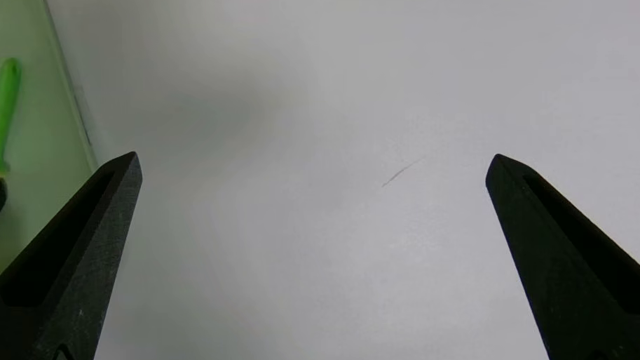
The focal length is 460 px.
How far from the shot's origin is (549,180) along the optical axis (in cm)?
33.5

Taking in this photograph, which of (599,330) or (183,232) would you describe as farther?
(183,232)

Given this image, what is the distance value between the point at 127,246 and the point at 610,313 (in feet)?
1.002

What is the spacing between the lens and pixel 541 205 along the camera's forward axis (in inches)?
3.70

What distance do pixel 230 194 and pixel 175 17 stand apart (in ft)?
0.420

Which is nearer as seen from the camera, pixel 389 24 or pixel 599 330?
pixel 599 330

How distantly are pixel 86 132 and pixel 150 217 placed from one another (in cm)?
7.4

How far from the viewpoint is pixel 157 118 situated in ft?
1.015

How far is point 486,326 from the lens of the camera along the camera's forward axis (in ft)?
1.115

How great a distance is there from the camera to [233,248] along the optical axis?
12.63 inches

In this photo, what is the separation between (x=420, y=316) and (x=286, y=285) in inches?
3.91

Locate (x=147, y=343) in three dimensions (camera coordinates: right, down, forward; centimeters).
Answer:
(-12.7, 12.1, 32.1)

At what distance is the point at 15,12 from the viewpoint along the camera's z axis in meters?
0.296

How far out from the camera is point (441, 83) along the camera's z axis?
0.323 metres

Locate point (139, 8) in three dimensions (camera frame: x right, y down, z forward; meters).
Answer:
(-0.124, -0.118, 0.303)

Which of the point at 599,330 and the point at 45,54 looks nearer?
the point at 599,330

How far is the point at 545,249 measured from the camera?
0.089 metres

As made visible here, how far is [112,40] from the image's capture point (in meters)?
0.303

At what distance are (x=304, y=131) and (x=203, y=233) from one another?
4.00 inches

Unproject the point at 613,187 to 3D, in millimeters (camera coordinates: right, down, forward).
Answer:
(204, 6, 338)

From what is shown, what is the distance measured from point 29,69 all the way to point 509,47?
332 millimetres
